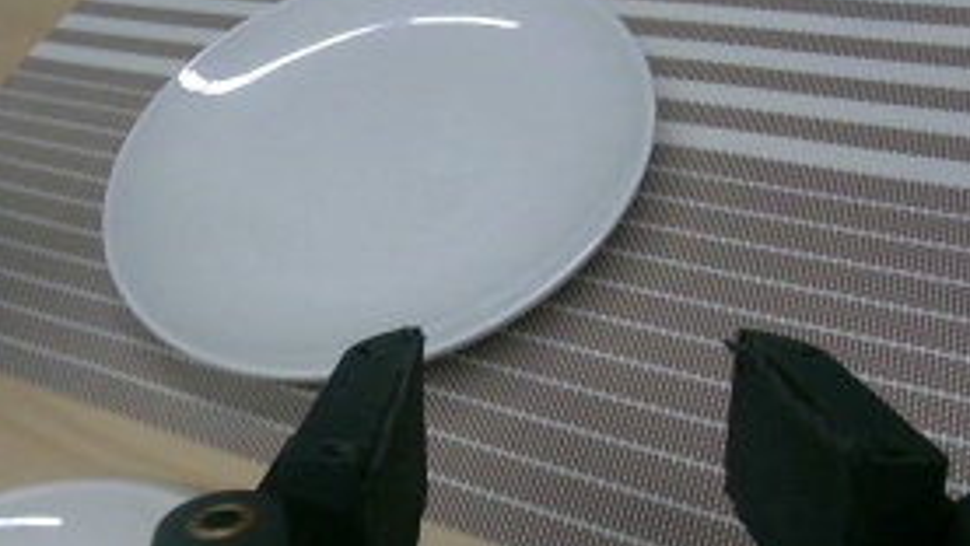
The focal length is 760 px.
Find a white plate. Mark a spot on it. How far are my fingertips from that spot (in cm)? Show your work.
Where the fingertips would meet: pixel (573, 379), depth ~ 11.2 cm
White plate: pixel (376, 169), depth ~ 28.3 cm
Ahead = object depth - fingertip depth = 28.3 - 11.2 = 17.1 cm
Right of the fingertips ~ -6.0 cm
Down from the fingertips ~ -6.8 cm
Total distance = sqrt(ahead**2 + right**2 + down**2) = sqrt(17.1**2 + (-6.0)**2 + (-6.8)**2) = 19.4 cm
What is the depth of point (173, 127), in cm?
30.3
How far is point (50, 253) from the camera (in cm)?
29.6
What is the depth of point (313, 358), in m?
0.23
